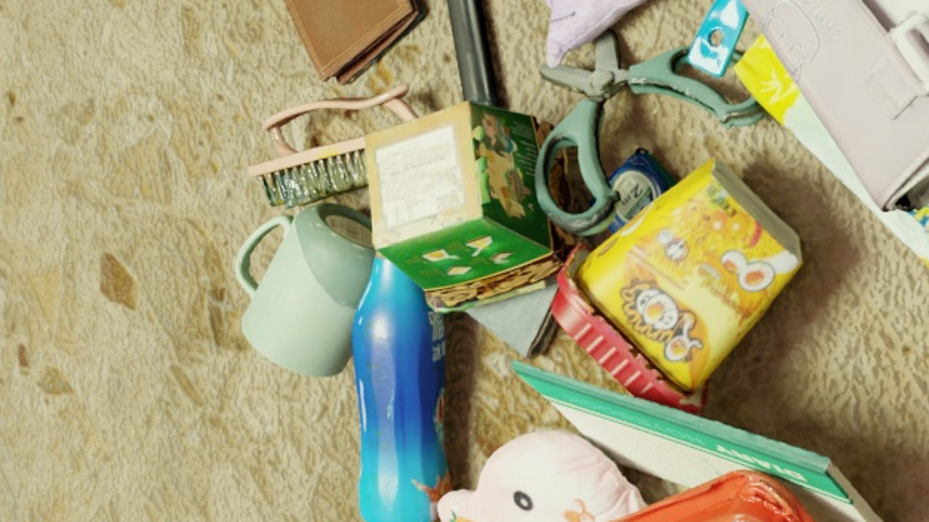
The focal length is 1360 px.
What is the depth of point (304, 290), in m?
0.958
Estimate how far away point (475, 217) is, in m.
0.822
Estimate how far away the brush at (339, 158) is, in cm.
99.9
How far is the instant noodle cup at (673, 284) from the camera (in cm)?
81.3
